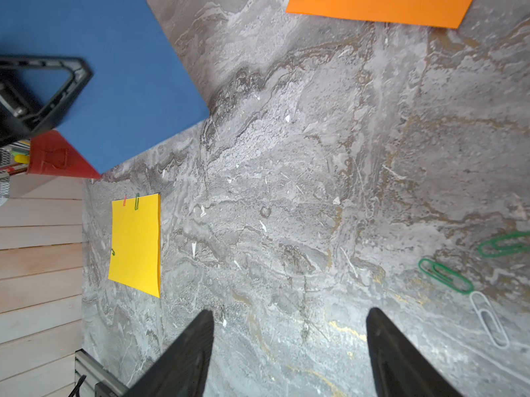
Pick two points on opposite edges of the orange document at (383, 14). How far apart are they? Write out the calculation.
Actual size ≈ 12.4 cm
Edge pixels: (305, 14), (464, 14)
Apparent size = 464 - 305 = 159 px
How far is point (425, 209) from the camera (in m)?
0.141
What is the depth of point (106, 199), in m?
0.507
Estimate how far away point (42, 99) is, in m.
0.210
